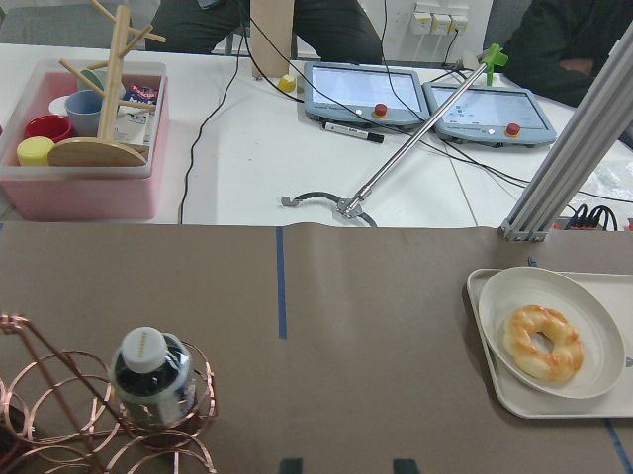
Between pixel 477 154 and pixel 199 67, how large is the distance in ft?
2.349

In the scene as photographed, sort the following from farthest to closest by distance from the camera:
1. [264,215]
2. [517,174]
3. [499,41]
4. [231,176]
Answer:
1. [499,41]
2. [517,174]
3. [231,176]
4. [264,215]

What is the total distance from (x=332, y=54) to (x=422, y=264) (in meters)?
0.859

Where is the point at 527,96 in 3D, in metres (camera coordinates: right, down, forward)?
(0.549, -0.375, 1.198)

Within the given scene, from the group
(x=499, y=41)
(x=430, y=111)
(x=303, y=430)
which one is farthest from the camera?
(x=499, y=41)

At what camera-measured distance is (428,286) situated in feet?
2.191

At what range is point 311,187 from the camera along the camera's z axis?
0.929 metres

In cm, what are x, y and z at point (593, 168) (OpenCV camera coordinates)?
(38.2, -9.9, 63.3)

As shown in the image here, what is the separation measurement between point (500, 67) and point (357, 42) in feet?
1.353

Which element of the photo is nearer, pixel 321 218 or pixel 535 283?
pixel 535 283

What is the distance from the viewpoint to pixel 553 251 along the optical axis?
74.4cm

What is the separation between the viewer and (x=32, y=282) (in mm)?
599

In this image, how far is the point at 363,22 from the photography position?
4.341 feet

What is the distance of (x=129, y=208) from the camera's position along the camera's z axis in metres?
0.792

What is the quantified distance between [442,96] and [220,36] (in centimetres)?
65.9

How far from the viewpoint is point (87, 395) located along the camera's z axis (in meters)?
0.514

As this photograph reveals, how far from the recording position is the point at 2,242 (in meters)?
0.634

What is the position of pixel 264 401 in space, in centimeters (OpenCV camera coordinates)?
(-6.1, 18.8, 53.4)

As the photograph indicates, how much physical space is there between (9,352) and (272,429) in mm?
322

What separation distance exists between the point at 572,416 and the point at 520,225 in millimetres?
287

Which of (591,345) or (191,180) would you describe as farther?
(191,180)

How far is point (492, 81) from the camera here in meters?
1.243

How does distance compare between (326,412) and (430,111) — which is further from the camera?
(430,111)
